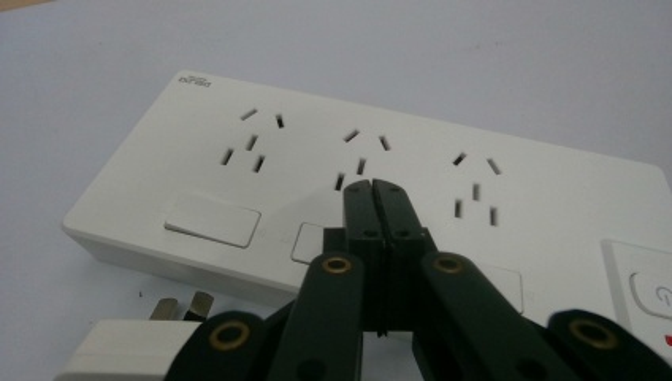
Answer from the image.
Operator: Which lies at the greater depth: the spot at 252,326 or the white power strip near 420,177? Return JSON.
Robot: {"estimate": "white power strip near 420,177"}
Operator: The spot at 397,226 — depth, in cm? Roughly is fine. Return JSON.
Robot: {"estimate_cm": 8}
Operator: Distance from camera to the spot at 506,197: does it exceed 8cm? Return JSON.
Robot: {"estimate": true}
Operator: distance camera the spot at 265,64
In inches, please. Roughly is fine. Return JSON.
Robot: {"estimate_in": 8}
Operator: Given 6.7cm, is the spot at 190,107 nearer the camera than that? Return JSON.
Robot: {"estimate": false}
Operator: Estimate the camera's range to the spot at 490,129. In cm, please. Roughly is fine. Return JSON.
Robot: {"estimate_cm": 18}
